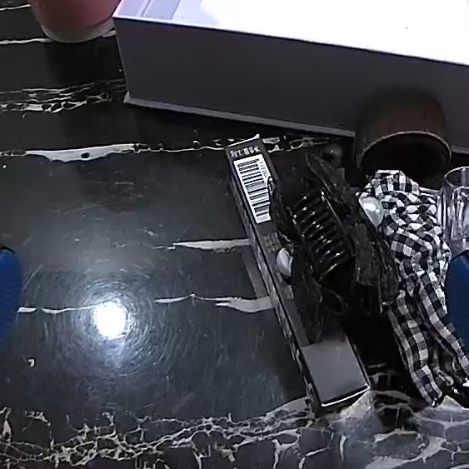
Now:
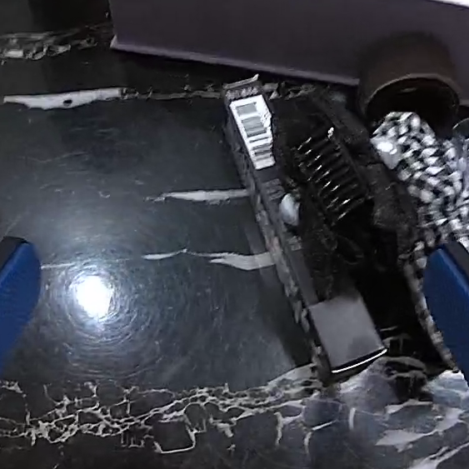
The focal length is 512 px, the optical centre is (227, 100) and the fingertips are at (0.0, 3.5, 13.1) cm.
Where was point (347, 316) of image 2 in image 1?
[335, 356]
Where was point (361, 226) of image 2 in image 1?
[346, 278]
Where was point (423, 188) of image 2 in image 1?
[405, 243]
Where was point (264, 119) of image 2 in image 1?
[264, 177]
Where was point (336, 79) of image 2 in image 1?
[334, 131]
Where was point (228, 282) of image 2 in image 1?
[232, 324]
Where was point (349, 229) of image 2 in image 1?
[337, 280]
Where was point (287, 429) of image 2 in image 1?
[284, 455]
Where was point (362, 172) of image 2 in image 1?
[348, 232]
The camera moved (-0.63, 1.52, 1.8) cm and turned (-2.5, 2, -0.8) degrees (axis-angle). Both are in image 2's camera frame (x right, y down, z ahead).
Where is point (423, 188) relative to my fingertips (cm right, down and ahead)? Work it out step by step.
Match in image 1: (405, 243)
Lens distortion: significant, but it mostly cancels in the depth
Without the rotation = (405, 243) rotated by (2.5, -2, 0.8) degrees = (382, 220)
Disparity in x = 382 − 423 = -41 px
Pixels from centre = 382 − 227 = 155 px
Depth = (focal length × move right − pixels from centre × move ahead) / disparity = (512 × (-0.63) − 155 × 1.8) / (-41) = (-322.56 − 279) / (-41) = -601.56 / (-41) = 14.7 cm
Right of the camera ≈ 6.0 cm
Down from the camera ≈ 2.7 cm
Offset = (right, down, depth) − fingertips = (6.0, 2.7, 14.7) − (0.0, 3.5, 13.1) = (6.0, -0.8, 1.6) cm
Between the fingers? no
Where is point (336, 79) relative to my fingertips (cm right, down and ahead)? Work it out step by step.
Match in image 1: (334, 131)
Lens distortion: small
Without the rotation = (334, 131) rotated by (2.5, -2, 0.8) degrees = (315, 110)
Disparity in y = 110 − 79 = 31 px
Pixels from centre = 110 − 100 = 10 px
Depth = (focal length × move down − pixels from centre × move ahead) / disparity = (512 × 1.52 − 10 × 1.8) / 31 = (778.24 − 18) / 31 = 760.24 / 31 = 24.5 cm
Right of the camera = (x − centre x) × depth / focal length = (336 − 227) × 24.5 / 512 = 5.2 cm
Down from the camera = (y − centre y) × depth / focal length = (79 − 100) × 24.5 / 512 = -1.0 cm
Offset = (right, down, depth) − fingertips = (5.2, -1.0, 24.5) − (0.0, 3.5, 13.1) = (5.2, -4.5, 11.4) cm
Between the fingers? no
